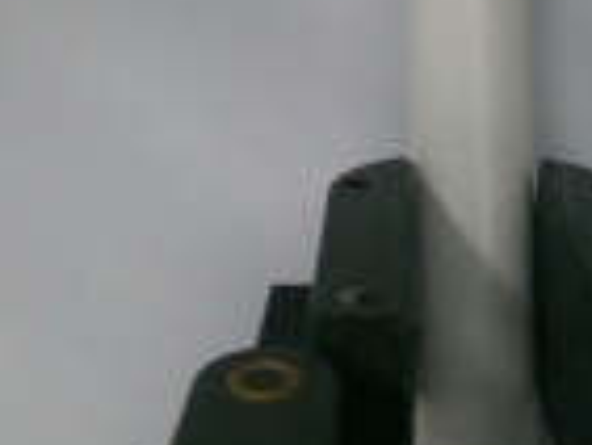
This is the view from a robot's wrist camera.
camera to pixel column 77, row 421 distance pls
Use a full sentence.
The estimated depth of pixel column 77, row 421 from the camera is 0.118 meters.
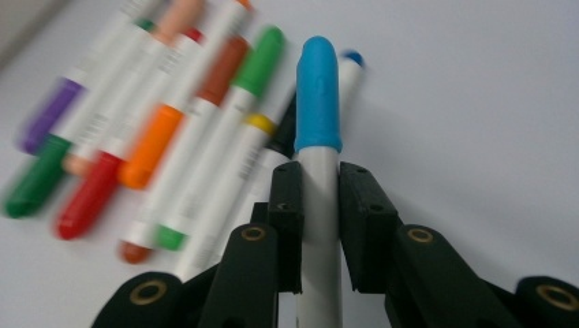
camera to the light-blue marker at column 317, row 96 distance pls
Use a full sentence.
The estimated depth of the light-blue marker at column 317, row 96 from the camera is 0.100 meters.
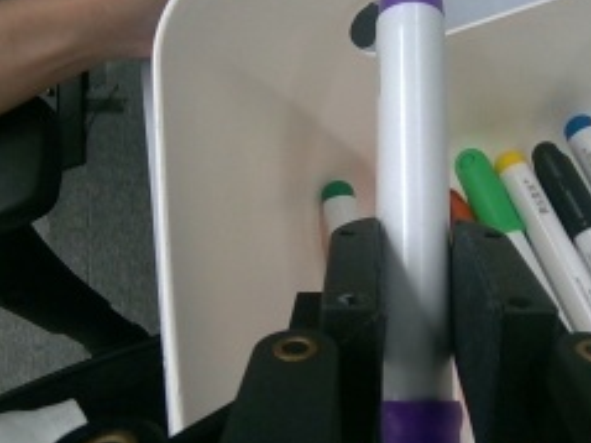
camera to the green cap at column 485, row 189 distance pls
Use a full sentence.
The estimated depth of the green cap at column 485, row 189 from the camera is 0.228 meters.
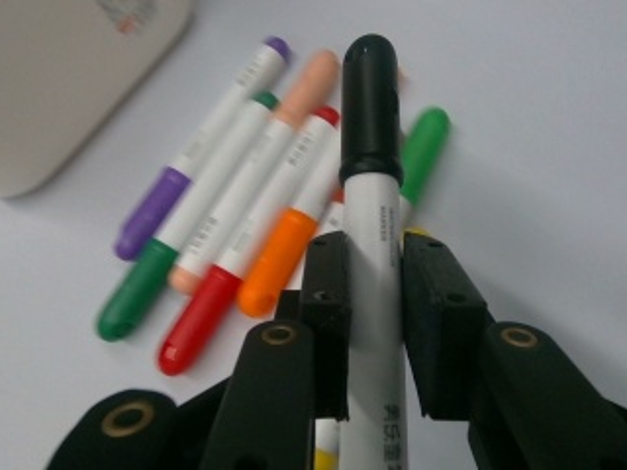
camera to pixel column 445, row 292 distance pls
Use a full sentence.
The estimated depth of pixel column 445, row 292 from the camera is 0.075 meters.
